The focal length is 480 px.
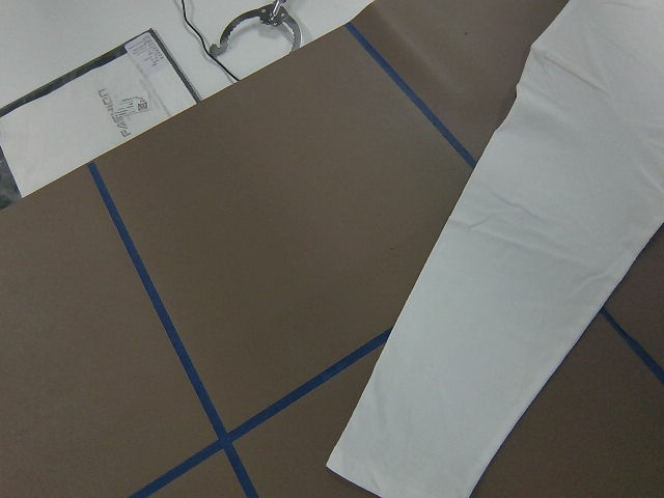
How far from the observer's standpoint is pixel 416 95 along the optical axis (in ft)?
2.052

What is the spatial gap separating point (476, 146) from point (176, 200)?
0.374m

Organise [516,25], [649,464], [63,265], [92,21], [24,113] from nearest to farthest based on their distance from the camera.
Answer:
[649,464] < [63,265] < [516,25] < [24,113] < [92,21]

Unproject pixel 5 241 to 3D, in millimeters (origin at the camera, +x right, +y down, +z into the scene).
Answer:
(-405, -13, 596)

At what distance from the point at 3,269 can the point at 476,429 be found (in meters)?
0.570

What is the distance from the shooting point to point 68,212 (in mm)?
604

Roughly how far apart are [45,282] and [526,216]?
566 millimetres

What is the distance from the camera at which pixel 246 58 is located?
807 millimetres

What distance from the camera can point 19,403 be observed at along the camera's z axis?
518 millimetres

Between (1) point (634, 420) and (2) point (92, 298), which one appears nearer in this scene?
(1) point (634, 420)

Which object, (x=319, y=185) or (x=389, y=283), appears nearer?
(x=389, y=283)

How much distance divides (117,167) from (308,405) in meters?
0.389

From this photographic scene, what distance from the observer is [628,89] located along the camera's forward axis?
1.966 ft

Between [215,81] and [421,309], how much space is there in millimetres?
527

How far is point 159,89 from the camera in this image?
79.6cm

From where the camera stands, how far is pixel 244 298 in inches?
21.34

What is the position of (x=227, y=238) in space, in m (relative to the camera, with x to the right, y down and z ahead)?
(-0.124, -0.016, 0.572)

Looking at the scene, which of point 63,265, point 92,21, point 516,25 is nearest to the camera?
point 63,265

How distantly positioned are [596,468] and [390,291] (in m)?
0.255

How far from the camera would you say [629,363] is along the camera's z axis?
48.0cm

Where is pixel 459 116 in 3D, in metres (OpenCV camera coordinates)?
(0.159, -0.170, 0.607)

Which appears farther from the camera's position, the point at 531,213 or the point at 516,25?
the point at 516,25

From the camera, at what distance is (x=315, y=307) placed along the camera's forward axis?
1.741 ft
